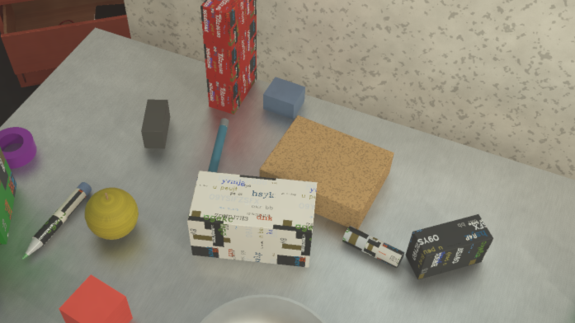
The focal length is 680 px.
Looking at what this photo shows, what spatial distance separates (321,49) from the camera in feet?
3.364

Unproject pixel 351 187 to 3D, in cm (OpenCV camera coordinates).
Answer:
(7.6, 3.1, 80.9)

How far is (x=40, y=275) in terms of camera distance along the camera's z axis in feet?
2.511

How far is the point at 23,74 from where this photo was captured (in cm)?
223.7

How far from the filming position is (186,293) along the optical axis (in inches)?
29.78

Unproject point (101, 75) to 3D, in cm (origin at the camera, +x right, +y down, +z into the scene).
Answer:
(-26.7, -12.4, 97.9)

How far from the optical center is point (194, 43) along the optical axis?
112.8cm

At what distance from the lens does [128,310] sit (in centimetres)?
71.7

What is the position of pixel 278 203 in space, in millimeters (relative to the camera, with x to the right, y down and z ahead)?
(-10, 47, 751)

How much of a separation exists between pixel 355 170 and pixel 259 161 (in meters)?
0.132

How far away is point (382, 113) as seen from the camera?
107.0cm

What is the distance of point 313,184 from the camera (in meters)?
0.770

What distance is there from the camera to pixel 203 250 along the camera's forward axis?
77.9cm

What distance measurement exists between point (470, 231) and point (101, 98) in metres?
0.528
